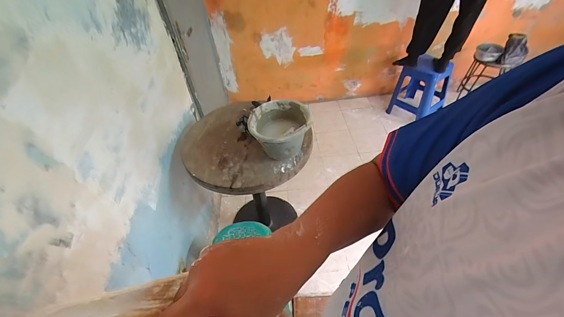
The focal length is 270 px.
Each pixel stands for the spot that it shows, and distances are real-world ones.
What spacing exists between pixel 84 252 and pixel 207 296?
625mm

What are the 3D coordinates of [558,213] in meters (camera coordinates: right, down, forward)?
(0.160, 0.032, 0.154)

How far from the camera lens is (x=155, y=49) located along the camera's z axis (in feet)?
3.889

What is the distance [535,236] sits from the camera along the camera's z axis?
0.157 metres

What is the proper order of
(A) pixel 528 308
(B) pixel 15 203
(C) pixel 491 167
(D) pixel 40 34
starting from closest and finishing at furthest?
(A) pixel 528 308, (C) pixel 491 167, (B) pixel 15 203, (D) pixel 40 34

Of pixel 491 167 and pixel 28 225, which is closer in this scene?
pixel 491 167

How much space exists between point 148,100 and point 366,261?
3.440 ft

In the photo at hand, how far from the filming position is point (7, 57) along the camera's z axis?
51.7cm

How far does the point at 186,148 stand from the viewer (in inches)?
50.77

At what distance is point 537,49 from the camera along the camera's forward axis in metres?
1.999

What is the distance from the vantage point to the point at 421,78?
224.3 centimetres

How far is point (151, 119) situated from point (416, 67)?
6.491ft

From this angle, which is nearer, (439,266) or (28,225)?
(439,266)

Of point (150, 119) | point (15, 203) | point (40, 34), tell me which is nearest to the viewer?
point (15, 203)

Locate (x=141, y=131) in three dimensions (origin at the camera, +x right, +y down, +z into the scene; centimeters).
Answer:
(-52.0, -9.9, 98.3)

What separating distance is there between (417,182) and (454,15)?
2144 millimetres

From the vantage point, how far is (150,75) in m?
1.128

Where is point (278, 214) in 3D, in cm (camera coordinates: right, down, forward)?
(-2.5, 37.0, 174.8)

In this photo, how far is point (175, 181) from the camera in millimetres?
1285

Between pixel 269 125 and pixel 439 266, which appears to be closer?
pixel 439 266

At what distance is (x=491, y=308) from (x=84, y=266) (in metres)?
0.797

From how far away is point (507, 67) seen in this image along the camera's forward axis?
6.805 ft

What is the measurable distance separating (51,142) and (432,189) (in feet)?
2.428
